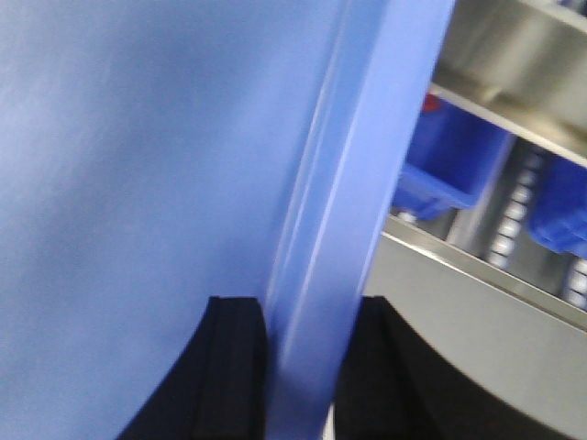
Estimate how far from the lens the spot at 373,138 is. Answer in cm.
Approximately 10.7cm
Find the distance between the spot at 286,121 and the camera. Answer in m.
Approximately 0.175m
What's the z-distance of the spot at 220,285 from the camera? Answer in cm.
Approximately 16.3cm
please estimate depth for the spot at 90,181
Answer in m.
Approximately 0.169m
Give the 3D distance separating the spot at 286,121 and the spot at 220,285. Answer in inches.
Approximately 2.6in
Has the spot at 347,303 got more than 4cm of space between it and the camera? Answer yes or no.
Yes
